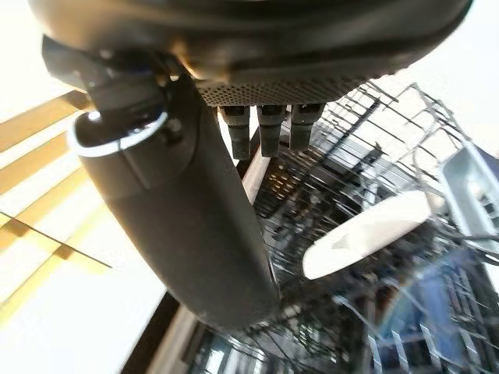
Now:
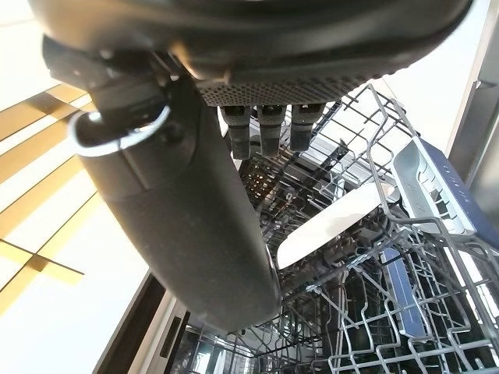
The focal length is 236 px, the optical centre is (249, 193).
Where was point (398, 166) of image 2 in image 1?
[447, 173]
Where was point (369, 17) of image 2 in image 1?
on the gripper
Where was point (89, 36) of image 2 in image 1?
on the gripper
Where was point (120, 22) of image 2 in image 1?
on the gripper
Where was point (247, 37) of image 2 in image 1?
on the gripper
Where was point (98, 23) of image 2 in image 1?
on the gripper
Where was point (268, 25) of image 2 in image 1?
on the gripper
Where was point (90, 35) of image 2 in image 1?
on the gripper
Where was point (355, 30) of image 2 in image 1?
on the gripper
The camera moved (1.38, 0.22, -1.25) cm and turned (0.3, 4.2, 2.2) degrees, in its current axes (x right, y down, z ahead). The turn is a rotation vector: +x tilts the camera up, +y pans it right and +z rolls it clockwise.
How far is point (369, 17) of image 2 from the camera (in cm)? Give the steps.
In image 1: it moves with the camera, so can't triangulate
Estimated depth: about 4.0 cm
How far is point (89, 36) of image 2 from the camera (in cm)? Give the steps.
In image 1: it moves with the camera, so can't triangulate
Estimated depth: about 4.3 cm
